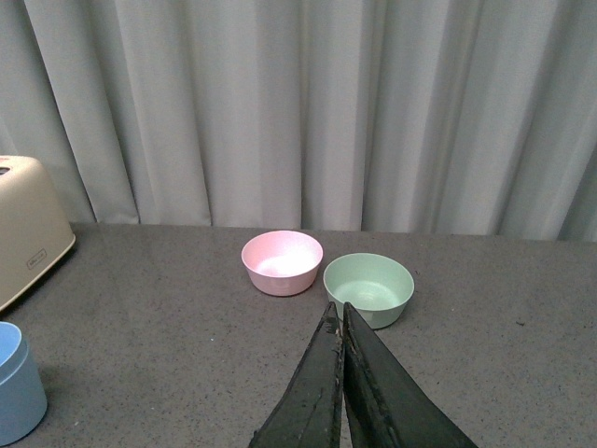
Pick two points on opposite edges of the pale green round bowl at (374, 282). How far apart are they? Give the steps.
Real size ≈ 11.5 cm
Edge pixels: (324, 275), (407, 301)
Apparent size = √((407 - 324)² + (301 - 275)²) = 87 px
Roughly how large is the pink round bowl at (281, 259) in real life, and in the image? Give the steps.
Real size ≈ 11.3 cm
Edge pixels: (243, 263), (319, 263)
Apparent size = 319 - 243 = 76 px
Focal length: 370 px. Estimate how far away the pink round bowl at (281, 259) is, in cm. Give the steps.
Depth = focal length · real size / apparent size = 370 · 11.3 / 76 = 55.0 cm
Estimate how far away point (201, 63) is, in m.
0.570
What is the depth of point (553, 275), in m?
0.574
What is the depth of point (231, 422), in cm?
37.0
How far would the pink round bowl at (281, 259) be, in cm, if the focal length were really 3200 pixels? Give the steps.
Depth = focal length · real size / apparent size = 3200 · 11.3 / 76 = 475.8 cm
